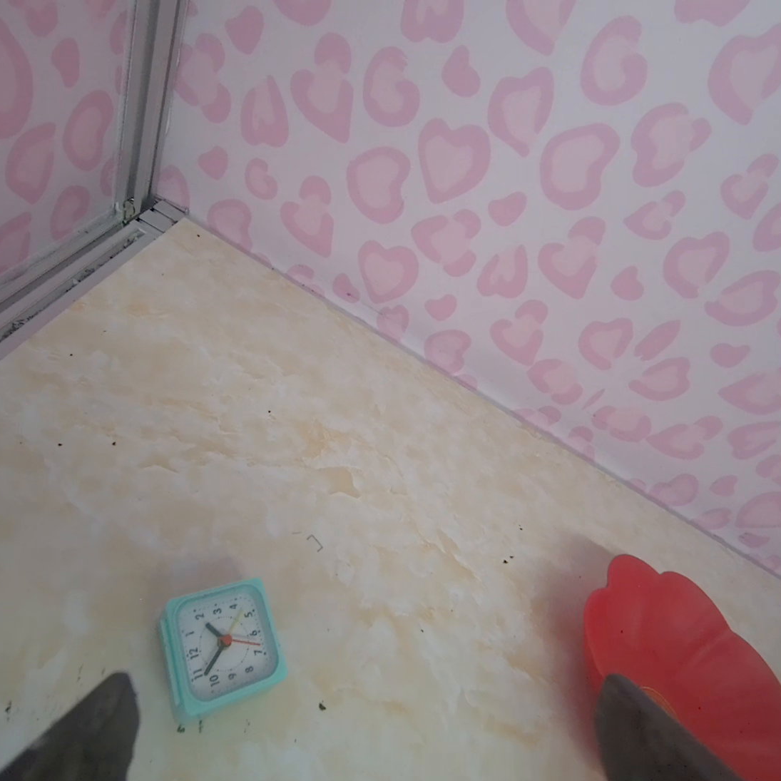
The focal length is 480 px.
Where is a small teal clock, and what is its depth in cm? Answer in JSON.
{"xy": [225, 657], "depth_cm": 27.2}
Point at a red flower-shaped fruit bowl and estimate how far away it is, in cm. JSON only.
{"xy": [657, 634], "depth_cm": 47.1}
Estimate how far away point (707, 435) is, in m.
0.612
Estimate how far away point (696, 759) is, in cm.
6.9
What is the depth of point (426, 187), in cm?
50.6
